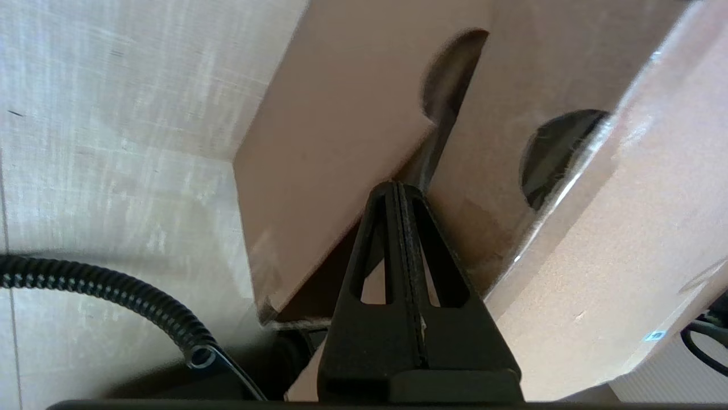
For this image, is point x=106, y=80 less than 50 centimetres away from the camera? Yes or no? Yes.
depth of point x=193, y=224
Measure in centimeters. A rough figure will do. Approximately 30 centimetres.
Say the depth of point x=239, y=307. Measure in centimeters. A rough figure will do. Approximately 43 centimetres.
I'm trying to figure out if point x=264, y=130 or point x=217, y=318 is closer to the camera. Which? Point x=264, y=130.
How far back from the lens is point x=72, y=102? Measure in centimeters. A rough figure will do. Approximately 20 centimetres.
Estimate the distance that separates point x=106, y=80 and point x=217, y=318. Measure in centimeters. A rough figure will do. Approximately 31 centimetres.
Determine whether point x=29, y=94 is positioned at a distance of less than 10 centimetres from the camera. Yes or no? No.
